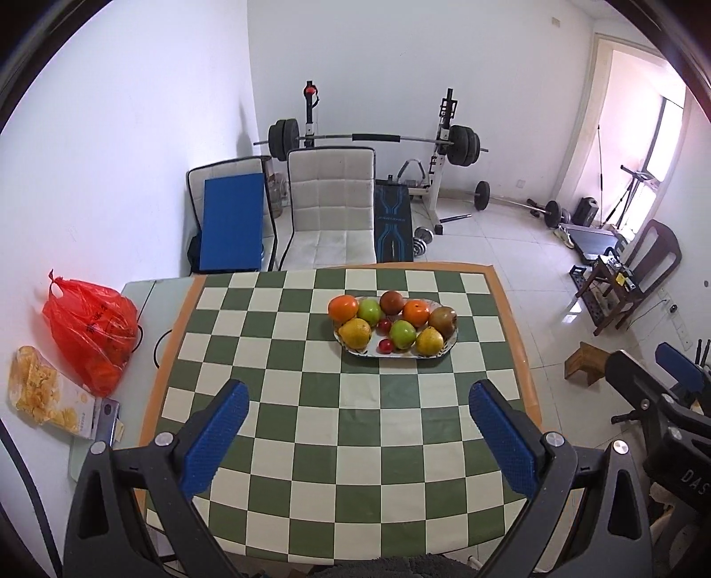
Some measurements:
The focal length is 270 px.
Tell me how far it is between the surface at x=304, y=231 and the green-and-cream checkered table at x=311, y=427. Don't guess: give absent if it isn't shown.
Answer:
106.2 centimetres
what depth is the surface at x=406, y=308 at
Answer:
59.9 centimetres
